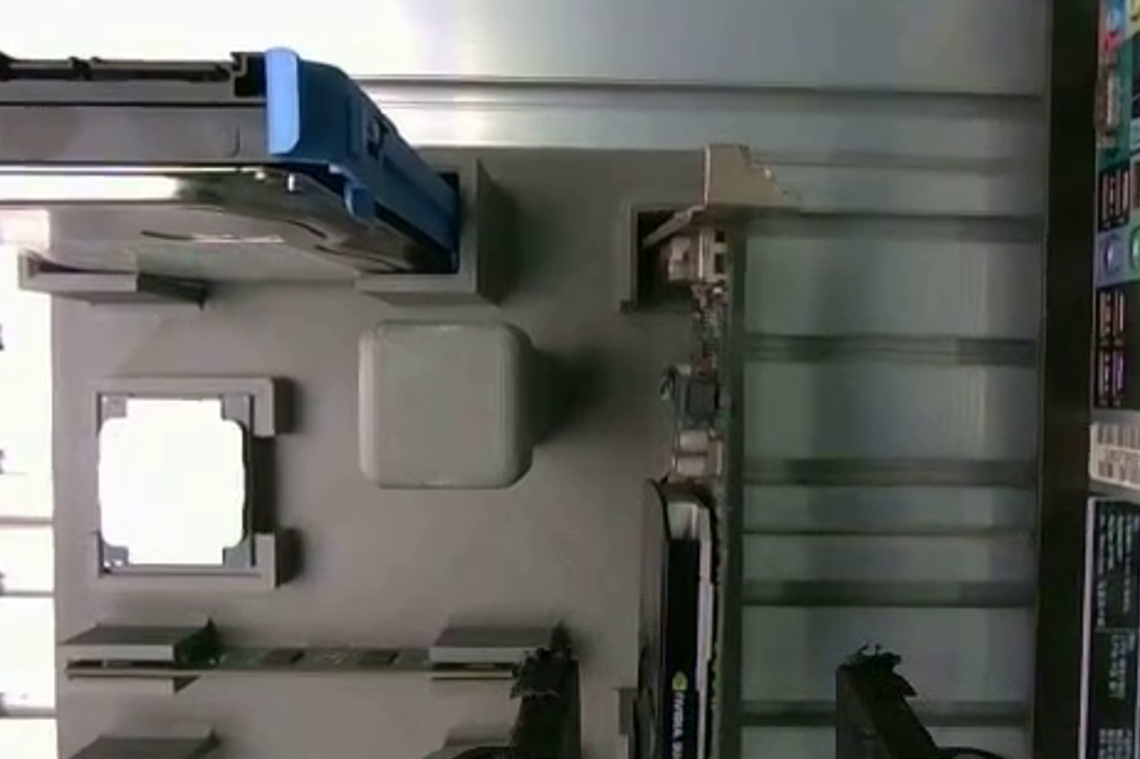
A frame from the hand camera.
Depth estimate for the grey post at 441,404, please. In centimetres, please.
About 16.6 centimetres.
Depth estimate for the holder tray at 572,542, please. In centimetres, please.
About 30.9 centimetres.
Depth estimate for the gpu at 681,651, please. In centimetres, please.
About 23.4 centimetres.
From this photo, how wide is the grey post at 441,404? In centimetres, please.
3.0 centimetres wide.
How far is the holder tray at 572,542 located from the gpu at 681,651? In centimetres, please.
roughly 8.3 centimetres
